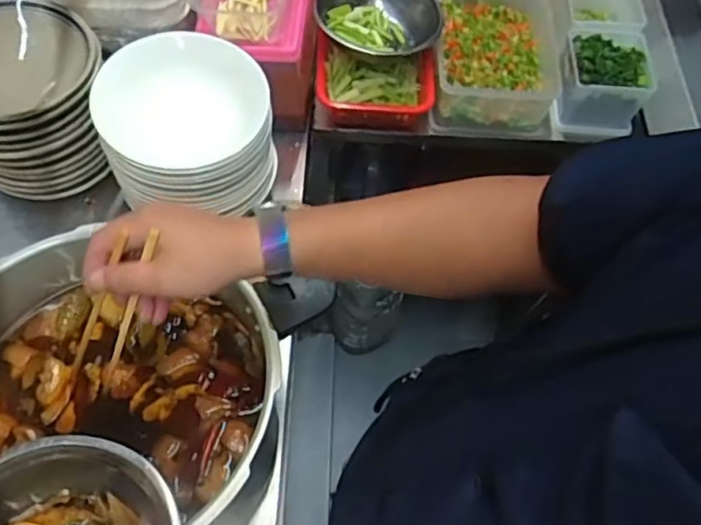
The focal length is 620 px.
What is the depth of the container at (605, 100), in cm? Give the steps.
Edges: (602, 31), (602, 135)
True size ≈ 15.0 cm
Size in the image = 135 - 31 = 104 px
Depth = focal length · true size / size in the image = 620 · 15.0 / 104 = 89.4 cm
